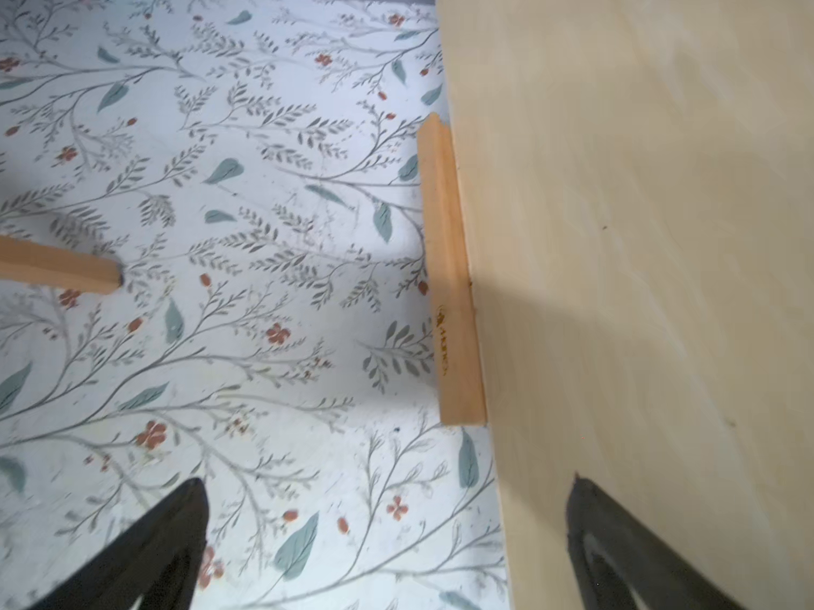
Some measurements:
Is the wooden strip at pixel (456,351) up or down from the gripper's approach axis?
The gripper should go down.

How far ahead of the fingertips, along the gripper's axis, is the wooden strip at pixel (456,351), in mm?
104 mm ahead.

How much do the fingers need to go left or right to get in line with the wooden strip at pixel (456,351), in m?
0.034 m to the right or so.

